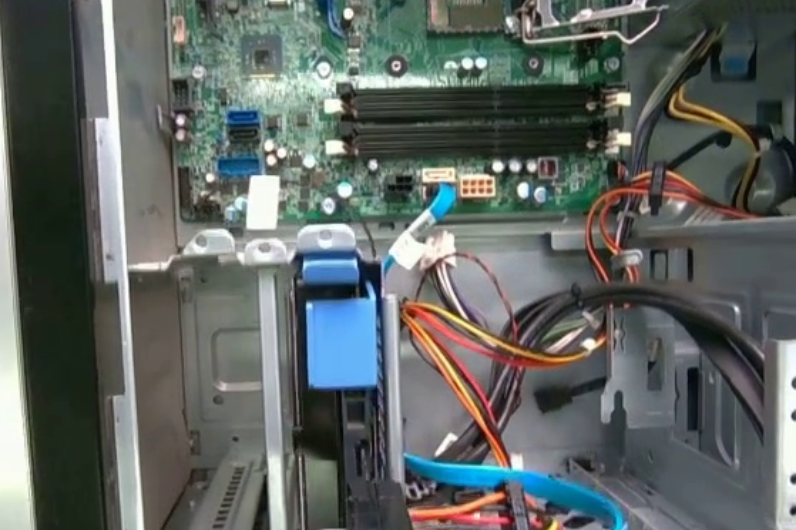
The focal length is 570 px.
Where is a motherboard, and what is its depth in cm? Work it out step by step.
Position in the image: (360, 70)
Edge pixels: (172, 81), (622, 74)
Apparent span = √((622 − 172)² + (81 − 74)²) = 450 px
Actual span ≈ 24.2 cm
Depth = focal length × actual span / apparent span = 570 × 24.2 / 450 = 30.7 cm
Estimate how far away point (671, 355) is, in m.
0.275
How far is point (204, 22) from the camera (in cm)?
29.6
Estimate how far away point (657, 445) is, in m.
0.291
